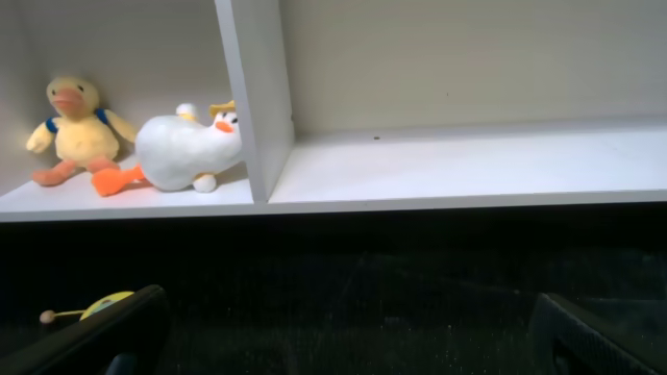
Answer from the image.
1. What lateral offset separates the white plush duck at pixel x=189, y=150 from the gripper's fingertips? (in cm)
14.3 cm to the left.
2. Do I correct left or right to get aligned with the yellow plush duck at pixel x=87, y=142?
Left.
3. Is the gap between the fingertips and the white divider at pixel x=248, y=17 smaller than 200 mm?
No.
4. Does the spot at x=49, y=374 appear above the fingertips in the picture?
No.
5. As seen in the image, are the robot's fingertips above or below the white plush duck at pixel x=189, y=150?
Below.
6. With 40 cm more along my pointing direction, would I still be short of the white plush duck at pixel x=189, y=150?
No.
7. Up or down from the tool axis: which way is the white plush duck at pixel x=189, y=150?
Down.
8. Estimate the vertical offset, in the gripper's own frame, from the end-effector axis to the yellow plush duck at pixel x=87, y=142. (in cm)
6.8 cm down.
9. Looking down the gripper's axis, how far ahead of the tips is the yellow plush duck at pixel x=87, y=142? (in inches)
12.2 in.
